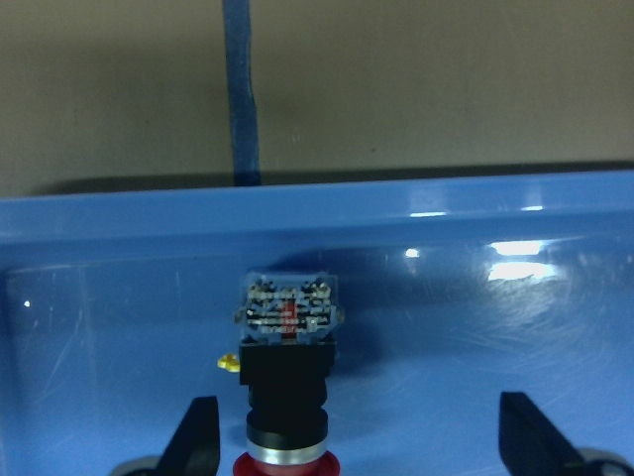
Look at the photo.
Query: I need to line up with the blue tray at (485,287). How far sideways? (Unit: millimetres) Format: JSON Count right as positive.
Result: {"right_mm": 55}
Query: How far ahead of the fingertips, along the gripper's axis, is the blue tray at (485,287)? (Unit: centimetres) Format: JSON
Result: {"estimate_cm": 3.3}
